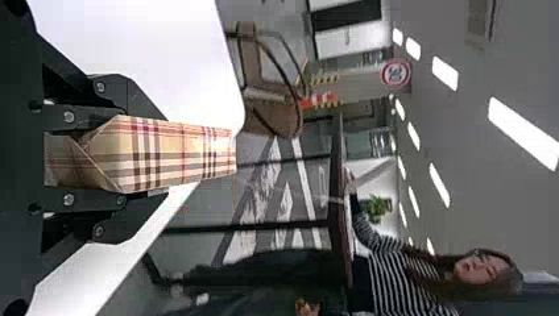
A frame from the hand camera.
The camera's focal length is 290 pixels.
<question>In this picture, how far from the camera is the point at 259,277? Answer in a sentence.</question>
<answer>From where the picture was taken, the point at 259,277 is about 51.2 in away.</answer>
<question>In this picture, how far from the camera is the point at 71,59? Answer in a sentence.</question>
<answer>From where the picture was taken, the point at 71,59 is about 9.4 in away.</answer>
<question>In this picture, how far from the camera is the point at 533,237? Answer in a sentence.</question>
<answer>From where the picture was taken, the point at 533,237 is about 120.8 in away.</answer>
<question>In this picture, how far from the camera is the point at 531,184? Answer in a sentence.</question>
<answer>From where the picture was taken, the point at 531,184 is about 116.5 in away.</answer>
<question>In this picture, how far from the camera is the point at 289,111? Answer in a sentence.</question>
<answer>From where the picture was taken, the point at 289,111 is about 64.4 in away.</answer>
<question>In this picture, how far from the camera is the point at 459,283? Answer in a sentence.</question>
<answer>From where the picture was taken, the point at 459,283 is about 46.4 in away.</answer>
